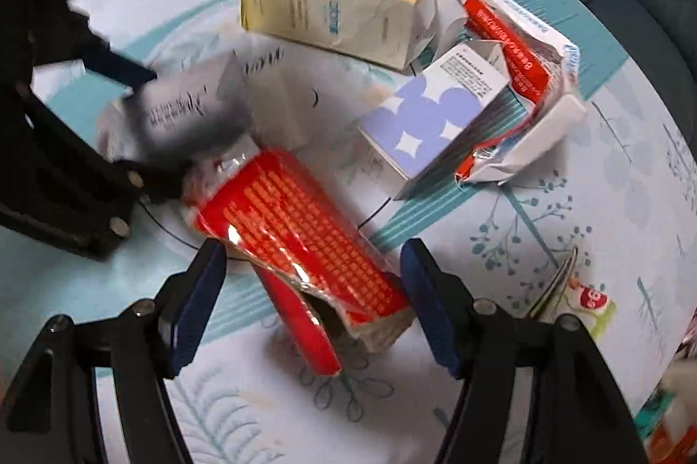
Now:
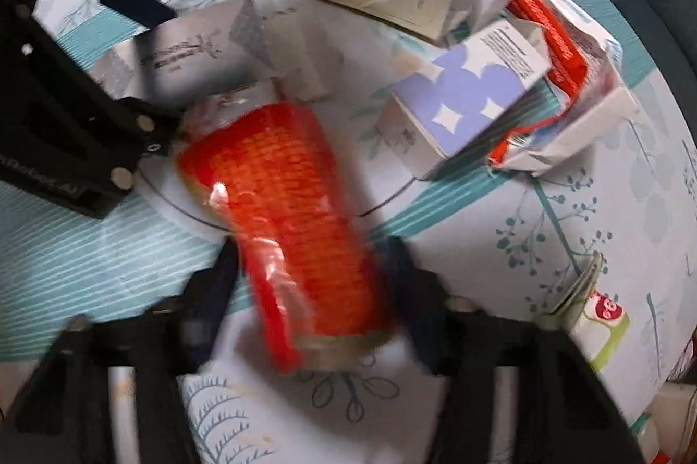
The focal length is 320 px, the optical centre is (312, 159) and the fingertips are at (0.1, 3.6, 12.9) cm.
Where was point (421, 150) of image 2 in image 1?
[390, 174]
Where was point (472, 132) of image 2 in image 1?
[432, 154]
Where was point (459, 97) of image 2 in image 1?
[418, 124]
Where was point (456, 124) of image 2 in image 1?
[417, 149]
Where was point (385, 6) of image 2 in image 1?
[353, 43]
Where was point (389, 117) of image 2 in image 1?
[361, 147]
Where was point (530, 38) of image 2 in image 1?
[490, 55]
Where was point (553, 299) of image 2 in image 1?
[534, 295]
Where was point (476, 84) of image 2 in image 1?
[434, 110]
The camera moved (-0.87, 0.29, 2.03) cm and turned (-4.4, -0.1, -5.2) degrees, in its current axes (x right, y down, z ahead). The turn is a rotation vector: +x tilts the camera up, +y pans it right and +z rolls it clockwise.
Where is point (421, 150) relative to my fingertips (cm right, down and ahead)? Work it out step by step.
Match in image 1: (390, 174)
Lens distortion: too large to triangulate
Depth by eye ≈ 12.7 cm
Right of the camera ≈ 4.5 cm
Down from the camera ≈ -0.4 cm
From the fingertips = (right, down, depth) − fingertips = (4.5, -0.4, 12.7) − (0.1, 3.6, 12.9) = (4.4, -4.0, -0.2) cm
Between the fingers? no
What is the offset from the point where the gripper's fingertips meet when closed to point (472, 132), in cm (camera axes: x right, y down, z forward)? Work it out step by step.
Match in image 1: (432, 154)
Lens distortion: too large to triangulate
Depth by eye ≈ 11.5 cm
Right of the camera ≈ 6.3 cm
Down from the camera ≈ -1.1 cm
From the fingertips = (right, down, depth) − fingertips = (6.3, -1.1, 11.5) − (0.1, 3.6, 12.9) = (6.2, -4.7, -1.4) cm
Between the fingers? no
